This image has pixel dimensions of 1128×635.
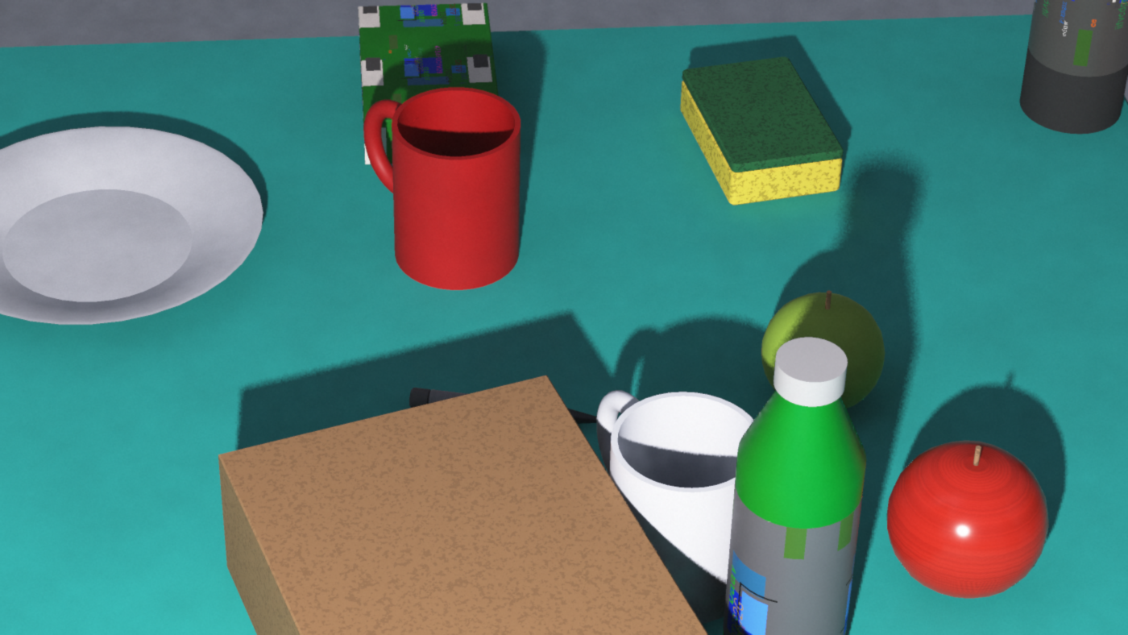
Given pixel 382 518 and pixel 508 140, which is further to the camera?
pixel 508 140

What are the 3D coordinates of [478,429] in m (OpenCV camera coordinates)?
(-0.040, 0.052, 1.233)

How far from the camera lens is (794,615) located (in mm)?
1169

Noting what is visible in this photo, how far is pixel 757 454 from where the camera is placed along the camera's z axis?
3.715 feet

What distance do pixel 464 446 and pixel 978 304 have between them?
1.137ft

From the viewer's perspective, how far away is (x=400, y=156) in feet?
4.587

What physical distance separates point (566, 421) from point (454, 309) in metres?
0.198

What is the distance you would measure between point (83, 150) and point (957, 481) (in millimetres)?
559

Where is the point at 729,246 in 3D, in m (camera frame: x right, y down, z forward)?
(0.091, -0.039, 1.468)

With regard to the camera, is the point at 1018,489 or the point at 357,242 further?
the point at 357,242

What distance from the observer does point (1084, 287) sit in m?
1.446

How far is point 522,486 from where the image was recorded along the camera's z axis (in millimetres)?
1203

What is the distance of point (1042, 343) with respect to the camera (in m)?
1.407

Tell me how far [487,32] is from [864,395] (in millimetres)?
372

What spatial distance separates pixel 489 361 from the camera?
1.385 meters

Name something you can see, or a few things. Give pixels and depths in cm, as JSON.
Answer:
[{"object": "bottle", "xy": [796, 502], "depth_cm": 112.8}]

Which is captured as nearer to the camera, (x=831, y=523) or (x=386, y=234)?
(x=831, y=523)

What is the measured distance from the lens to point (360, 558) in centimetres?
116.4
